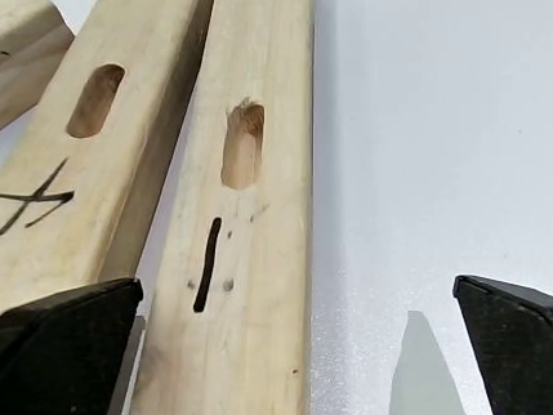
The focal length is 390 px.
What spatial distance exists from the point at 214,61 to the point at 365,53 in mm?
72

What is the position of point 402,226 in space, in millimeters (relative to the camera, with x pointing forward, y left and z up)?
(129, -42, -6)

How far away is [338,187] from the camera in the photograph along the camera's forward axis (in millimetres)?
140

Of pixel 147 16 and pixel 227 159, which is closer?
pixel 227 159

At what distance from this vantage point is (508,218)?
12.7cm

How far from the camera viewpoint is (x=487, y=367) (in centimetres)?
7.9

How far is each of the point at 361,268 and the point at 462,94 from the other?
3.45 inches

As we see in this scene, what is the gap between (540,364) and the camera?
63 millimetres

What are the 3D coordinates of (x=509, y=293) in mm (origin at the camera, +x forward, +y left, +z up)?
(74, -46, -17)

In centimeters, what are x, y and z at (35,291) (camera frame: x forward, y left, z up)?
(9.7, 6.0, -2.1)

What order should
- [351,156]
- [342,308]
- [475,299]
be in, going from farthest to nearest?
[351,156]
[342,308]
[475,299]

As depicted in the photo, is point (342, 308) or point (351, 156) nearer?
point (342, 308)

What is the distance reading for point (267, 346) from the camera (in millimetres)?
84

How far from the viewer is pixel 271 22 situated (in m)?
0.15

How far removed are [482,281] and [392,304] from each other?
0.110ft

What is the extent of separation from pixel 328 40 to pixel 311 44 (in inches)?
1.71

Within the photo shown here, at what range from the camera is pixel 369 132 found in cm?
15.3

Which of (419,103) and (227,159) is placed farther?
(419,103)

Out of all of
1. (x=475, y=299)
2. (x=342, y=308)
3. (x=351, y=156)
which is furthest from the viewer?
(x=351, y=156)

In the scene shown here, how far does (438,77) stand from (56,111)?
0.14 metres

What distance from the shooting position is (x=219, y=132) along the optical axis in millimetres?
124

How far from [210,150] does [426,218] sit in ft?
0.24

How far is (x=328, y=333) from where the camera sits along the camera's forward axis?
11.1 cm
